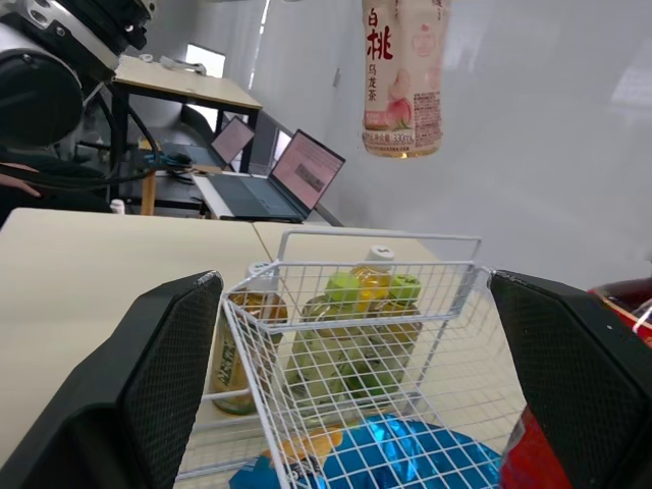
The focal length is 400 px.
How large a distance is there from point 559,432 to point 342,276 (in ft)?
0.923

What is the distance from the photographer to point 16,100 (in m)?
0.222

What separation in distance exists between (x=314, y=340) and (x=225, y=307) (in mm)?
88

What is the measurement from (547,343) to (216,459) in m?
0.329

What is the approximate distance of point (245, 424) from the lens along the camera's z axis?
0.367 m

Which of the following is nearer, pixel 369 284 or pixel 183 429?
pixel 183 429

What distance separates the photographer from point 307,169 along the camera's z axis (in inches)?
47.21

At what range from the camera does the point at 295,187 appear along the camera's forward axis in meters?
1.200

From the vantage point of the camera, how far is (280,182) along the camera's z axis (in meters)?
1.261

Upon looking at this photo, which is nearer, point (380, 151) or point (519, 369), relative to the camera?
point (519, 369)

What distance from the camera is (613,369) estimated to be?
0.202ft

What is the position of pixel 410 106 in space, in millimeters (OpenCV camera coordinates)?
(53, -91, 258)

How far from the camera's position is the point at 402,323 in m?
0.343

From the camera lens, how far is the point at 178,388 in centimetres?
7.3

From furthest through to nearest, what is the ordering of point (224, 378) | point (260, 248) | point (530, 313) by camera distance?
point (260, 248)
point (224, 378)
point (530, 313)

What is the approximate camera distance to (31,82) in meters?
0.222

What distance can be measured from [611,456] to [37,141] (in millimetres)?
299

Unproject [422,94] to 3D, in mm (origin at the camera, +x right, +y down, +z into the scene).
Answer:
(61, -98, 257)

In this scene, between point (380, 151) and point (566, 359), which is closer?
point (566, 359)

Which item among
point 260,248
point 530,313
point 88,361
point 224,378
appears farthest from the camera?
point 260,248

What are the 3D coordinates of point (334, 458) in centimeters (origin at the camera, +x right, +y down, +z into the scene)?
(0.3, 12.4, 23.1)

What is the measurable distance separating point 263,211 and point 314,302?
2.477ft

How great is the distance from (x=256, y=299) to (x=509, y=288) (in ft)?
0.781
